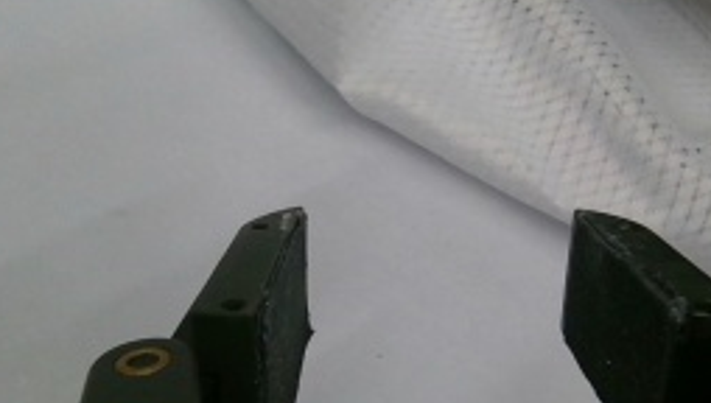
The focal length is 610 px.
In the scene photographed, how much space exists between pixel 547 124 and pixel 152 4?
0.469 feet

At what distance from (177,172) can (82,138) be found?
0.028 meters

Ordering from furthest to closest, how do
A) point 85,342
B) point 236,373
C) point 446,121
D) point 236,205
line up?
point 446,121 > point 236,205 > point 85,342 > point 236,373

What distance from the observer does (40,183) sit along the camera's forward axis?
166 mm

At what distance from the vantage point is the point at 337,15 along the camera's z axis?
0.738 ft

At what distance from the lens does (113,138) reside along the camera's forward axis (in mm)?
179

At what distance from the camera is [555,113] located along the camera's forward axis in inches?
8.87

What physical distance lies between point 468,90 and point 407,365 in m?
0.107

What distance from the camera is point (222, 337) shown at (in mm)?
75

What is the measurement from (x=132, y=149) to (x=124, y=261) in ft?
0.116

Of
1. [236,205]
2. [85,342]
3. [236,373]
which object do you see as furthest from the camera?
[236,205]

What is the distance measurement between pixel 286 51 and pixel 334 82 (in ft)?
0.068

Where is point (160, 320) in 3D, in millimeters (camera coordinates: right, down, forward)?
(-50, 31, 156)

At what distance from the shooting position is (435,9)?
238 mm

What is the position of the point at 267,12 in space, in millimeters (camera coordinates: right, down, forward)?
(-30, -65, 216)

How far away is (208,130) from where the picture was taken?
190mm

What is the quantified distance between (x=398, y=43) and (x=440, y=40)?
1.7 centimetres

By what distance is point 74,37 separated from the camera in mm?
193

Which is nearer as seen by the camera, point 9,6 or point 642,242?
point 642,242

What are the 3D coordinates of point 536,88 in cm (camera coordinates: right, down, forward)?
(6.8, -4.2, 22.9)

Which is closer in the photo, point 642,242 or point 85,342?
point 642,242

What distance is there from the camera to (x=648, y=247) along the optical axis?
88mm

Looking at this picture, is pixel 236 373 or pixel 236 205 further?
pixel 236 205
